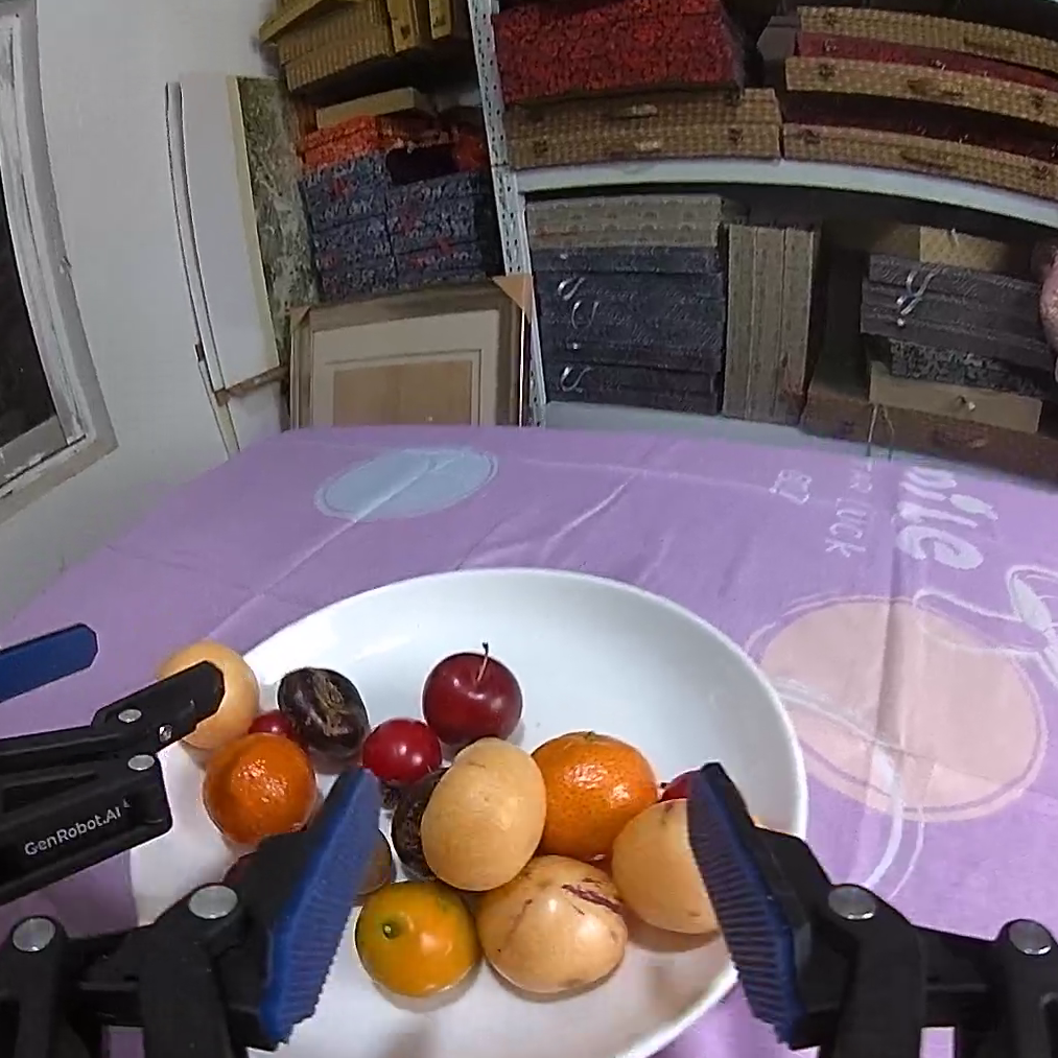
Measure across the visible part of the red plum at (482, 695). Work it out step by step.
Real size ≈ 4.0 cm
Opposite edges: (423, 717), (517, 682)
Apparent size = sqrt((517 - 423)^2 + (717 - 682)^2) = 100 px
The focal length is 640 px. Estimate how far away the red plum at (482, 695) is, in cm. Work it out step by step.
Distance from the camera = focal length * real size / apparent size = 640 * 4.0 / 100 = 25.6 cm
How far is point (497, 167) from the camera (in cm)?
107.3
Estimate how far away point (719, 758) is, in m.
0.240
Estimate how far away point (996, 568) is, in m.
0.348
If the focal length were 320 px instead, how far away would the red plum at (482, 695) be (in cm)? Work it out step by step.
Distance from the camera = focal length * real size / apparent size = 320 * 4.0 / 100 = 12.8 cm
